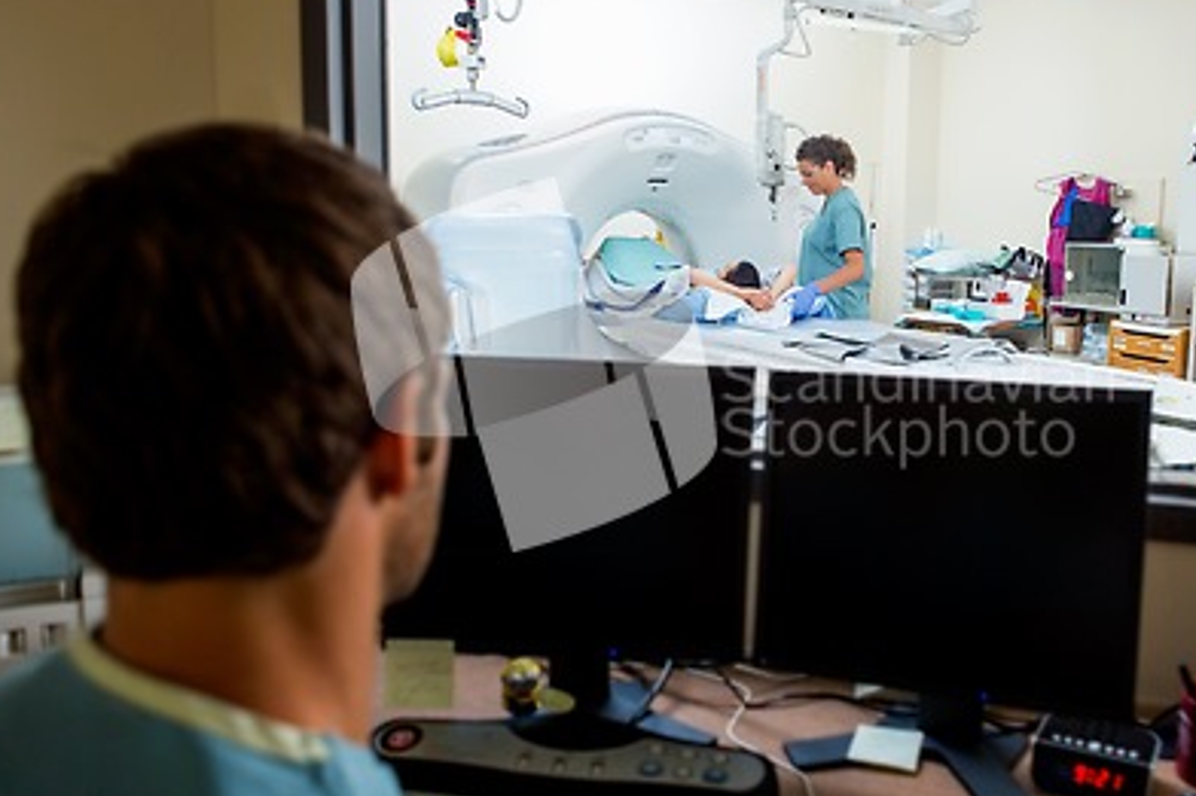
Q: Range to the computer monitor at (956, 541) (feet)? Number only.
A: 4.1
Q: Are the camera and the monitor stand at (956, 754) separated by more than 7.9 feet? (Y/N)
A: N
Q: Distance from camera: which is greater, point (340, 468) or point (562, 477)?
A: point (562, 477)
